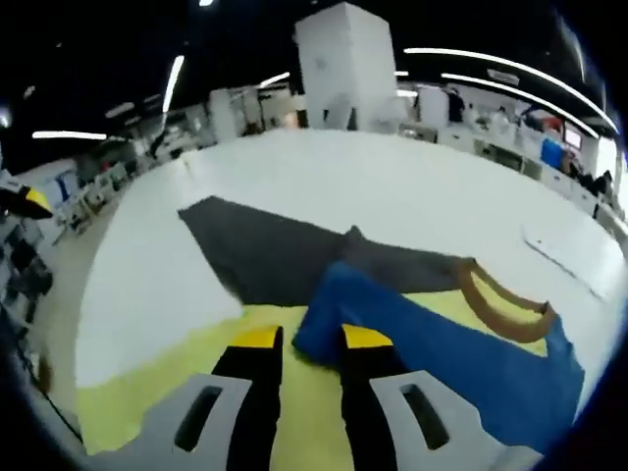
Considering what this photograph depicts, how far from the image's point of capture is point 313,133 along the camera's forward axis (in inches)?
41.74

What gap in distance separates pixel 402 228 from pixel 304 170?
30.5 centimetres

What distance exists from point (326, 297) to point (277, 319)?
4.2 cm

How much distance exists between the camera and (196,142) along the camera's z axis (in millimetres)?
4367

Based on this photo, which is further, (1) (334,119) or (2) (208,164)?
(1) (334,119)

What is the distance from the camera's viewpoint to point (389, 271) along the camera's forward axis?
18.4cm

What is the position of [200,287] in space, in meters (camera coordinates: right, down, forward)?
(-0.114, 0.053, 0.191)

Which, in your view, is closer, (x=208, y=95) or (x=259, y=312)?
(x=259, y=312)

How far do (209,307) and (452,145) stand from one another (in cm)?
228.3

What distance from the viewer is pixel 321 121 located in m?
2.716

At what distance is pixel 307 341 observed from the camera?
12.6 centimetres

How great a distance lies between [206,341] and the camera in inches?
5.37

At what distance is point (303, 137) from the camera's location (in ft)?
3.122

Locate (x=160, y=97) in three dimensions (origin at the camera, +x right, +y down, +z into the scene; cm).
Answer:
(-362.2, -335.6, 318.8)

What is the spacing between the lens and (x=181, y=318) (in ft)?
0.516

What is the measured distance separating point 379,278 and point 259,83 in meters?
6.037

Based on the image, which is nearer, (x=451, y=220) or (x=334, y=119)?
(x=451, y=220)

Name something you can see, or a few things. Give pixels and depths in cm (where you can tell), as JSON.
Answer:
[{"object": "flat white strip", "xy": [574, 257]}, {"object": "white pillar", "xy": [345, 67], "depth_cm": 194.9}]
